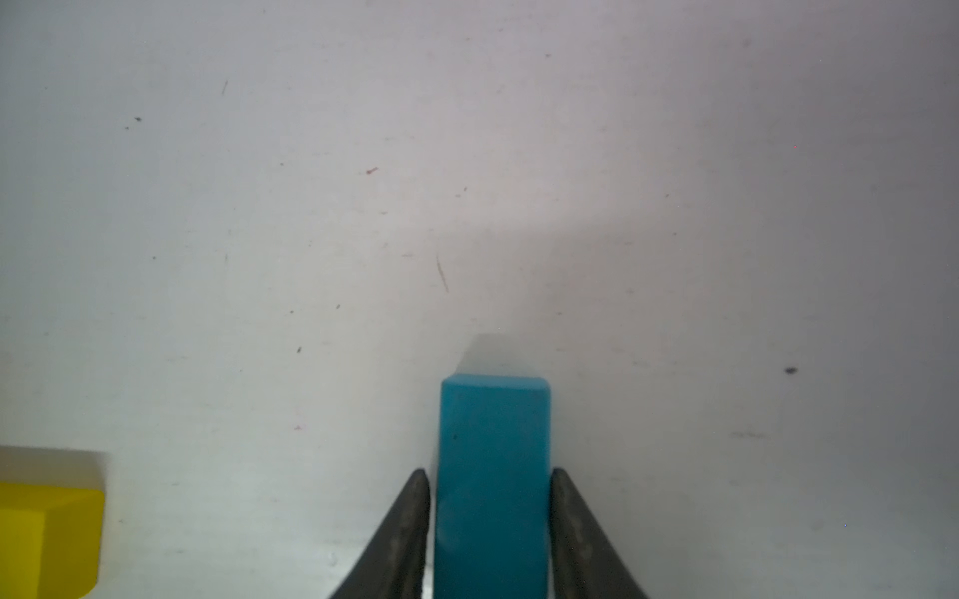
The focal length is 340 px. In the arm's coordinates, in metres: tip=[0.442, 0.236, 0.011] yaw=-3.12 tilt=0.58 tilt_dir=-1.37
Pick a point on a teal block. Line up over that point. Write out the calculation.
Teal block: at (493, 441)
Where the gripper would land: (483, 488)
Offset right in the picture ≈ 0.003 m
Offset up in the picture ≈ 0.016 m
Picture right, in the arm's axes = (cos(yaw), sin(yaw)) = (cos(-3.12), sin(-3.12)) = (-1.000, -0.022)
Picture up, in the arm's axes = (-sin(yaw), cos(yaw)) = (0.022, -1.000)
Move = offset right × picture right + offset up × picture up = 0.003 × (-1.000, -0.022) + 0.016 × (0.022, -1.000) = (-0.003, -0.016) m
New position = tip + move = (0.442, 0.236) + (-0.003, -0.016) = (0.439, 0.220) m
Length of the move = √((-0.003)² + (-0.016)²) = 0.016 m
Lined up before the move (within 0.02 m)? 0.016 < 0.02, so yes
